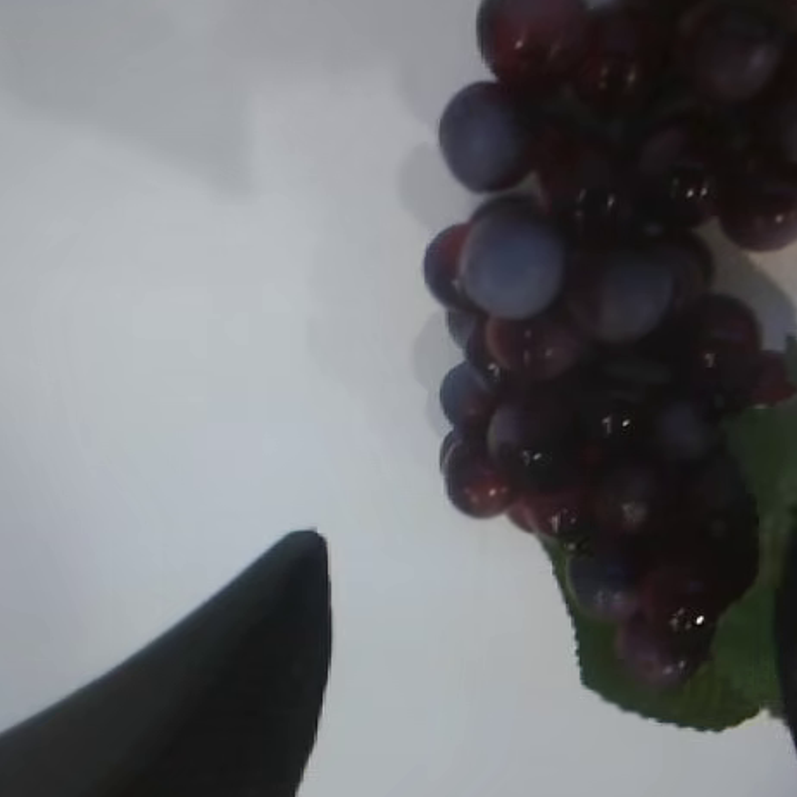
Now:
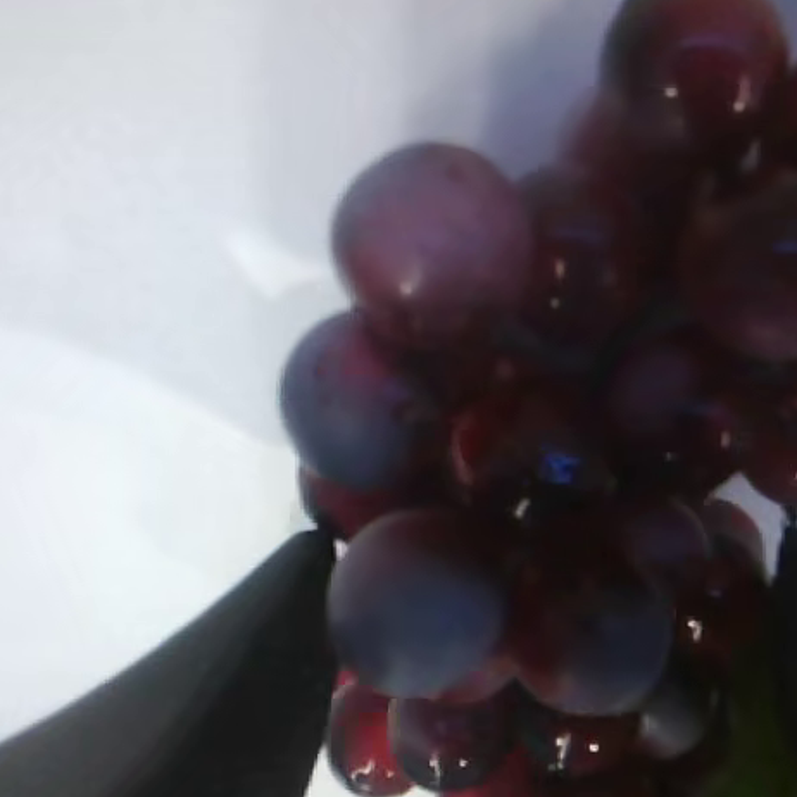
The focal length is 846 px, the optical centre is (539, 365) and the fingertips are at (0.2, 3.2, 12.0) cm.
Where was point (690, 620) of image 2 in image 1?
[705, 354]
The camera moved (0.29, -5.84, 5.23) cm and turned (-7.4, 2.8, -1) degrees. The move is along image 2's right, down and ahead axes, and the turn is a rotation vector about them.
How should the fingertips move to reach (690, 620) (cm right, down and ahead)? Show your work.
In image 1: (705, 354)
Lens distortion: small
Without the rotation = (705, 354) rotated by (7.4, -2.8, 1) degrees = (665, 247)
Disparity in y = 247 - 620 = -373 px
Pixels from centre = 247 - 365 = -118 px
Depth = (focal length × move down - pixels from centre × move ahead) / disparity = (846 × (-5.84) - (-118) × 5.23) / (-373) = (-4940.64 - (-617.14)) / (-373) = -4323.5 / (-373) = 11.6 cm
Right of the camera = (x - centre x) × depth / focal length = (690 - 539) × 11.6 / 846 = 2.1 cm
Down from the camera = (y - centre y) × depth / focal length = (620 - 365) × 11.6 / 846 = 3.5 cm
From the fingertips = (right, down, depth) - fingertips = (2.1, 3.5, 11.6) - (0.2, 3.2, 12.0) = (1.9, 0.3, -0.4) cm
Between the fingers? yes
